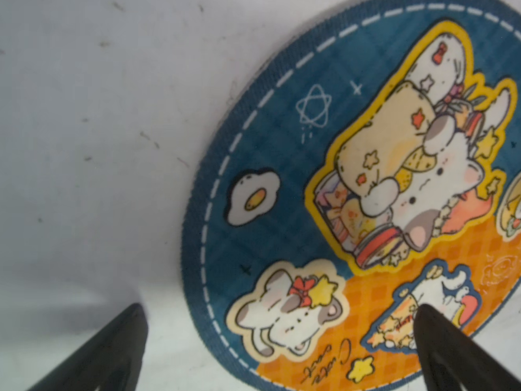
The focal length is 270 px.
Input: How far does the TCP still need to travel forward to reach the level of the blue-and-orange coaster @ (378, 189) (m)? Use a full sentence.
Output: The fingertips would come level with the blue-and-orange coaster after a forward move of 0.026 m.
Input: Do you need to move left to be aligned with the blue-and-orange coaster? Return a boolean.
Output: False
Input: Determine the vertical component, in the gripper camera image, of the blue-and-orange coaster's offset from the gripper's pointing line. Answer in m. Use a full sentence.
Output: In the eye-in-hand camera, the up/down gap between the gripper's aim and the blue-and-orange coaster is 0.035 m up.
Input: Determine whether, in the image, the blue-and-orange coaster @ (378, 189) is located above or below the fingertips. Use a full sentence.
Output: In the image, the blue-and-orange coaster @ (378, 189) is above the fingertips.
